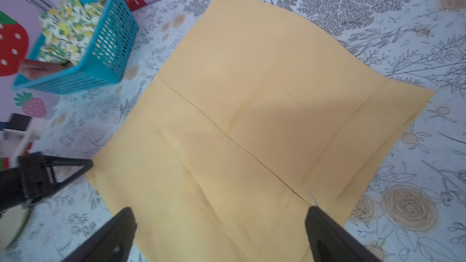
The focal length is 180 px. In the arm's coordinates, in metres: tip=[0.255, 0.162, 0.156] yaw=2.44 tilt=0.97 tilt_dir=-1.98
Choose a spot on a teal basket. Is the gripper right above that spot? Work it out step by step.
Teal basket: pixel (99, 69)
Spot straight below the gripper: (267, 211)
Gap right in the image ~ -0.336 m
Gap up in the image ~ 0.272 m
Image right, in the arm's axes = (cos(yaw), sin(yaw)) = (cos(2.44), sin(2.44)) = (-0.764, 0.645)
Image up, in the arm's axes = (-sin(yaw), cos(yaw)) = (-0.645, -0.764)
Move = gap right * image right + gap up * image up = -0.336 * (-0.764, 0.645) + 0.272 * (-0.645, -0.764) = (0.081, -0.425) m
Goal = tip + move = (0.255, 0.162) + (0.081, -0.425) = (0.336, -0.263) m
Length of the move = sqrt(0.081**2 + (-0.425)**2) = 0.433 m
Lined up (within 0.02 m)? 0.433 >= 0.02, so no
